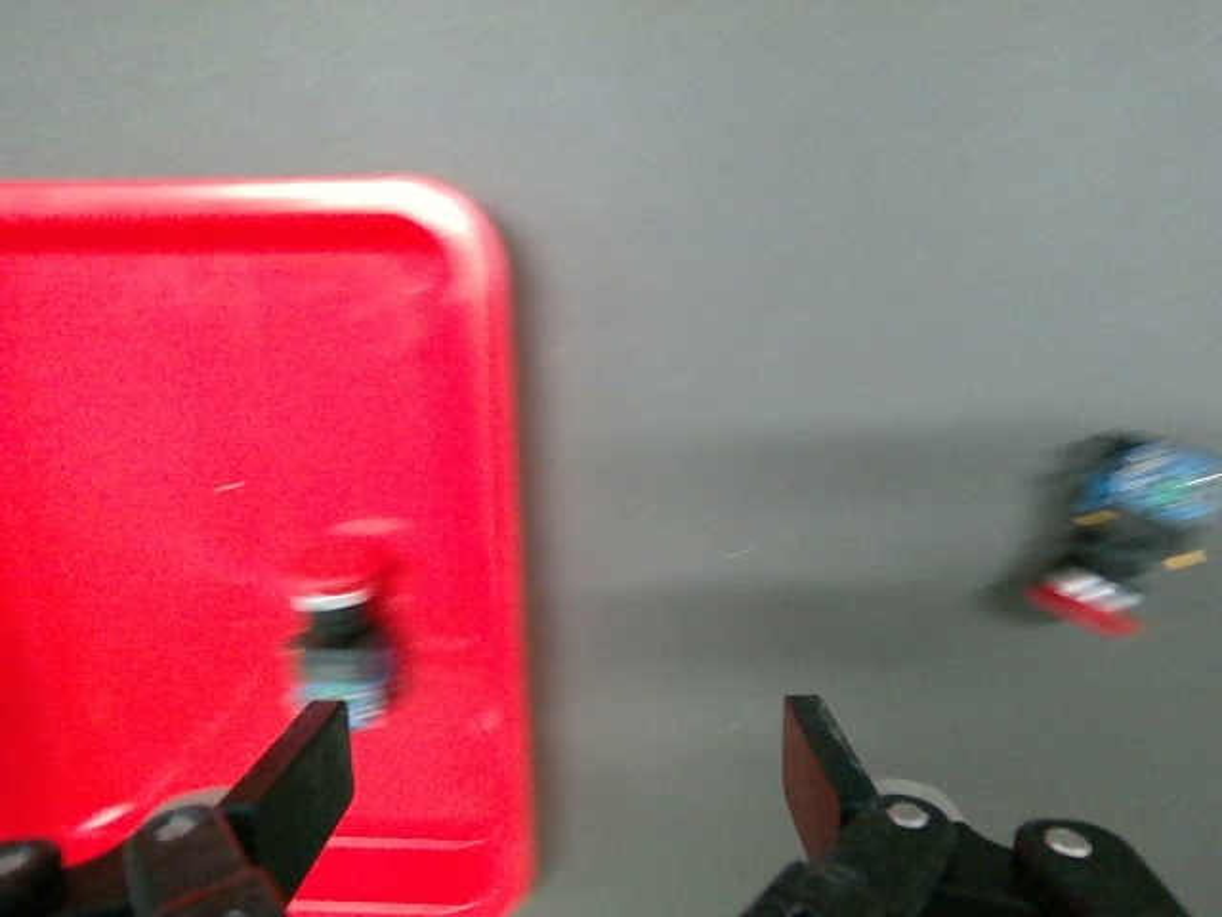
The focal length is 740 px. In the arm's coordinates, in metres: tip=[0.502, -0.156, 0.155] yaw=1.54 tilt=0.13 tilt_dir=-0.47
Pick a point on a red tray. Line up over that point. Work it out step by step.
Red tray: pixel (174, 421)
Going straight down, the gripper lands at: (613, 531)
Offset right in the image ~ -0.192 m
Offset up in the image ~ 0.052 m
Image right, in the arm's axes = (cos(yaw), sin(yaw)) = (cos(1.54), sin(1.54)) = (0.031, 1.000)
Image up, in the arm's axes = (-sin(yaw), cos(yaw)) = (-1.000, 0.031)
Move = offset right * image right + offset up * image up = -0.192 * (0.031, 1.000) + 0.052 * (-1.000, 0.031) = (-0.058, -0.190) m
Target = tip + move = (0.502, -0.156) + (-0.058, -0.190) = (0.444, -0.346) m
Distance to move = sqrt((-0.058)**2 + (-0.190)**2) = 0.199 m
Already lined up (within 0.02 m)? 0.199 >= 0.02, so no
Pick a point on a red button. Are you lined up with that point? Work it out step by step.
Red button: pixel (346, 648)
Going straight down, the gripper lands at: (613, 531)
Offset right in the image ~ -0.114 m
Offset up in the image ~ -0.043 m
Image right, in the arm's axes = (cos(yaw), sin(yaw)) = (cos(1.54), sin(1.54)) = (0.031, 1.000)
Image up, in the arm's axes = (-sin(yaw), cos(yaw)) = (-1.000, 0.031)
Move = offset right * image right + offset up * image up = -0.114 * (0.031, 1.000) + (-0.043) * (-1.000, 0.031) = (0.039, -0.115) m
Target = tip + move = (0.502, -0.156) + (0.039, -0.115) = (0.541, -0.271) m
Distance to move = sqrt(0.039**2 + (-0.115)**2) = 0.121 m
Lined up (within 0.02 m)? 0.121 >= 0.02, so no
